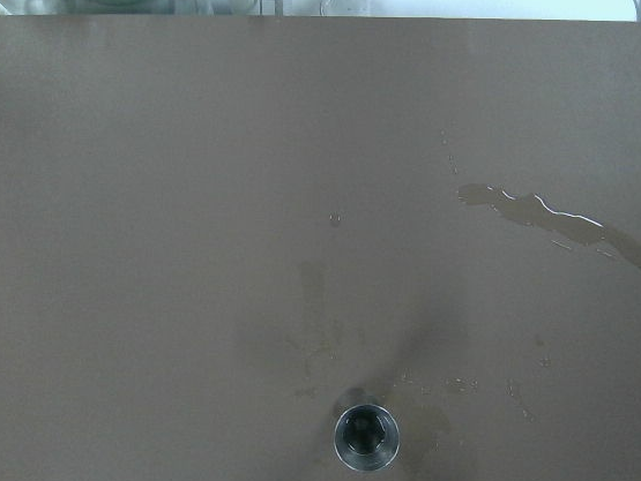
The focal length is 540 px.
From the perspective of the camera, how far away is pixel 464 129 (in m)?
0.530

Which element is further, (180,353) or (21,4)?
(21,4)

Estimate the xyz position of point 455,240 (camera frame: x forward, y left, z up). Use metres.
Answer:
(0.515, -0.131, 0.000)

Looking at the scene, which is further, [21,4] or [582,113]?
[21,4]

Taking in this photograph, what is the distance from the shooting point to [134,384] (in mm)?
498

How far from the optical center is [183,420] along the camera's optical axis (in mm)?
492

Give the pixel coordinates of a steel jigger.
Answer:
[365, 437]

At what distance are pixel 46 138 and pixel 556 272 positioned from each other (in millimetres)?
510

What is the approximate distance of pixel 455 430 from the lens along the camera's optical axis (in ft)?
1.602

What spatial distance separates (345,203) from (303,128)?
0.086 meters

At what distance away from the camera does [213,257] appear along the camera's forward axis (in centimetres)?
51.5

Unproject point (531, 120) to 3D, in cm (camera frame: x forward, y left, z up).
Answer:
(53.1, -21.1, 12.0)

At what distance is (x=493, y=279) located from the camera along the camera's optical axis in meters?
0.509

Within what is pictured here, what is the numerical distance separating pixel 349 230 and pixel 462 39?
0.227 meters

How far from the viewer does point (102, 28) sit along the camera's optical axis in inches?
21.58

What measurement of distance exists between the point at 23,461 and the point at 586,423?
0.515 m

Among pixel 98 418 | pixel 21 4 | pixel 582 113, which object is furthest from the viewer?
pixel 21 4

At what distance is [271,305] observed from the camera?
1.666ft
